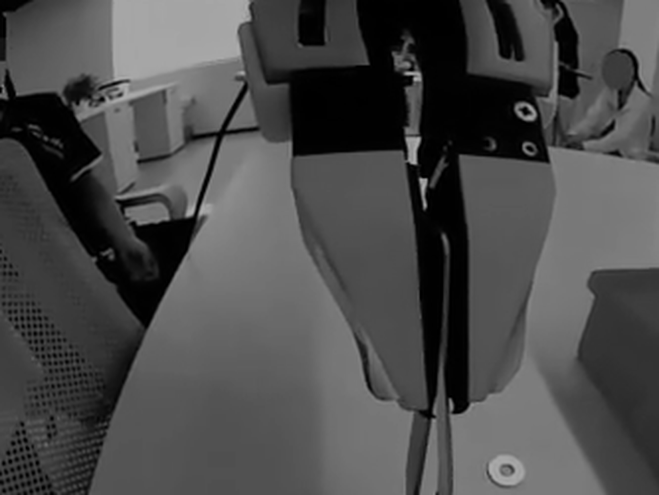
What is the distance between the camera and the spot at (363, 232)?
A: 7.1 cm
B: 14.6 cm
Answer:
A
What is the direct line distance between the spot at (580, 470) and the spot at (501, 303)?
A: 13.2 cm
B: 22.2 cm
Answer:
A
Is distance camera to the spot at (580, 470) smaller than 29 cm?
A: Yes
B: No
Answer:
A
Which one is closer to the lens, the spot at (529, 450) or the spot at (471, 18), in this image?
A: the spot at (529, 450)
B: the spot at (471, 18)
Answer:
B
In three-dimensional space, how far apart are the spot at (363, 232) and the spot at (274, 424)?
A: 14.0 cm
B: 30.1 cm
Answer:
A
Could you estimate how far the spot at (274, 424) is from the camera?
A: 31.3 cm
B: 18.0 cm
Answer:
B
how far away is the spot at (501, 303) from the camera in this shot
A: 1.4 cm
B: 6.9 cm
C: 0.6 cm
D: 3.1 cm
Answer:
B
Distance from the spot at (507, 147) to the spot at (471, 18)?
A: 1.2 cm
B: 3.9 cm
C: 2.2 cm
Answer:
B
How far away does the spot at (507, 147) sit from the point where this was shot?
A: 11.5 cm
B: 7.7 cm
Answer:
B
